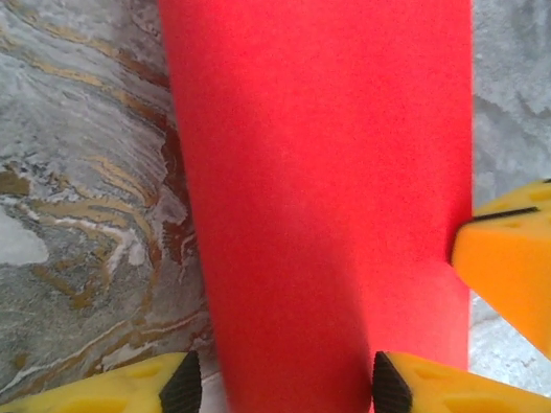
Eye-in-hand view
(1) Estimate, in the real 3D scene, the distance from the spot at pixel (239, 246) to the spot at pixel (113, 328). No need to be exact. Answer in a sentence.
Solution: The distance is about 3 centimeters.
(2) Estimate, in the real 3D scene, the distance from the spot at pixel (71, 136) to the spot at pixel (77, 402). No need to be exact. Answer in a sentence.
Solution: The distance is about 5 centimeters.
(3) Estimate, in the real 3D scene, the distance from the spot at pixel (462, 130) to the spot at pixel (488, 215). No need to be exact. Answer in a sentence.
Solution: The distance is about 3 centimeters.
(4) The spot at pixel (71, 136) is how far from the camera? No need to be exact. Answer in a sentence.
Solution: That's 8 centimeters.
(5) At what distance from the camera does the spot at pixel (462, 130) appear? No need to be exact. Answer in a sentence.
Solution: The camera is 11 centimeters from the spot at pixel (462, 130).
(6) distance camera the spot at pixel (239, 246)
No need to be exact. Tell me briefly.
Solution: 8 centimeters from the camera.
(7) Give the depth of the spot at pixel (109, 331) relative to the camera. No need to be exact. Tell me briefly.
Solution: About 8 centimeters.
